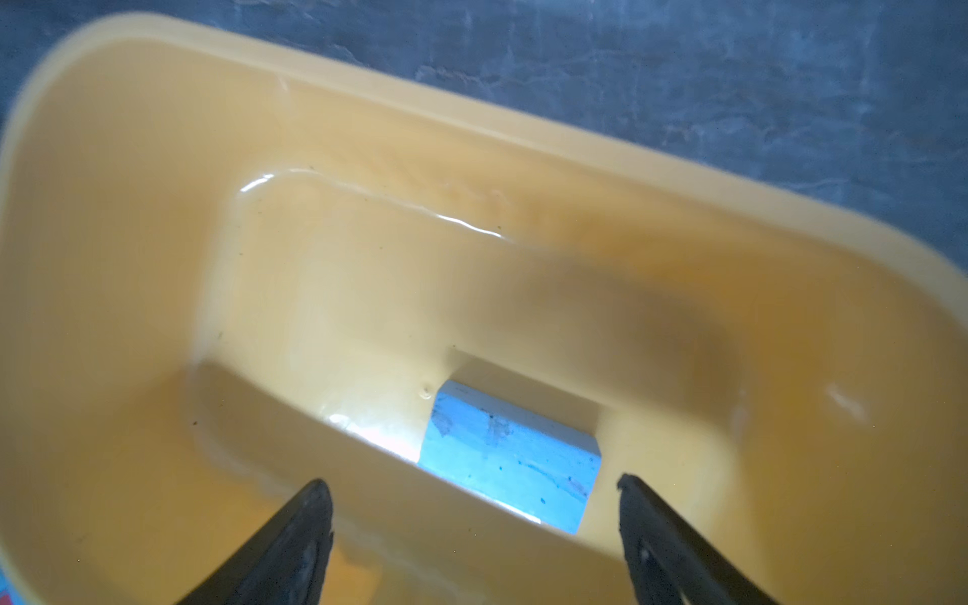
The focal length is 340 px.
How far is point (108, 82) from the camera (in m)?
0.093
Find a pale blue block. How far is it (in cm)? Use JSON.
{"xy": [495, 448], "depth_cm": 11.9}
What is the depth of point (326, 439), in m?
0.149
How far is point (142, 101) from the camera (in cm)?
10.0
